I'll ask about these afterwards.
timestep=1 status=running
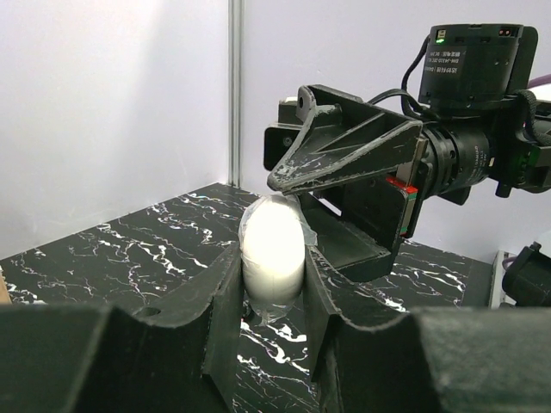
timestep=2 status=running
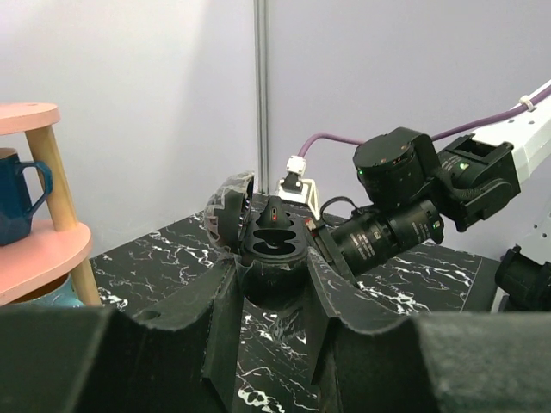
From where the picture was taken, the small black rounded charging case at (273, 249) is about 0.120 m away.
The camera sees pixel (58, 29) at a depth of 0.598 m.
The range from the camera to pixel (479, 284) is 0.658 m.
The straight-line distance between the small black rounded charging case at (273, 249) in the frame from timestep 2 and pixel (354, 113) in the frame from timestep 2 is 0.844 m.
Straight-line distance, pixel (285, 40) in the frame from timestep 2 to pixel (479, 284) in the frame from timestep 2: 0.787 m.
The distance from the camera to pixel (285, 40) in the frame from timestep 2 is 0.948 m.
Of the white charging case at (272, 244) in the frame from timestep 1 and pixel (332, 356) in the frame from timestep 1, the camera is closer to pixel (332, 356) in the frame from timestep 1.
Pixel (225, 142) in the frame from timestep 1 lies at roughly 1.013 m from the camera.
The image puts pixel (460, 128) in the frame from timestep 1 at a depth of 0.239 m.
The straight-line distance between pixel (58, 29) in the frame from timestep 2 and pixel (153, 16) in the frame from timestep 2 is 0.205 m.
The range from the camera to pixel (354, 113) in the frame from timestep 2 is 0.891 m.
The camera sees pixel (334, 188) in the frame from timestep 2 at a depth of 1.006 m.
